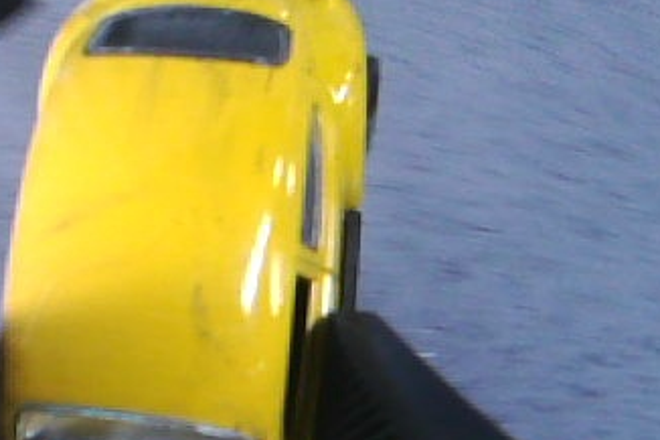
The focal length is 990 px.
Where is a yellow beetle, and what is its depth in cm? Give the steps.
Position in the image: (183, 242)
Endpoints: (5, 291), (327, 314)
Apparent span = sqrt((327 - 5)^2 + (314 - 291)^2) = 323 px
Physical span ≈ 3.6 cm
Distance from the camera = focal length * physical span / apparent span = 990 * 3.6 / 323 = 11.0 cm
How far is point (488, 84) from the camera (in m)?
0.375
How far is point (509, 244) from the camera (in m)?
0.341
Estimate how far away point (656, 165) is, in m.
0.339
